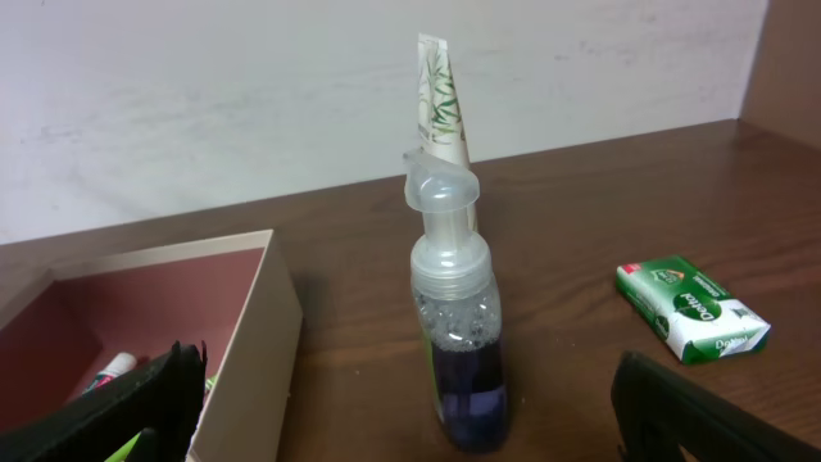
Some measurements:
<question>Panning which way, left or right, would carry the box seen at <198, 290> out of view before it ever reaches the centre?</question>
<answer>right</answer>
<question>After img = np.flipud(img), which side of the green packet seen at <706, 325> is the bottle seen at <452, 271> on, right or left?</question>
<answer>left</answer>
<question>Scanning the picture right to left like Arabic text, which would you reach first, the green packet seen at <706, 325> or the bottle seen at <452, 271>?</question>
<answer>the green packet</answer>
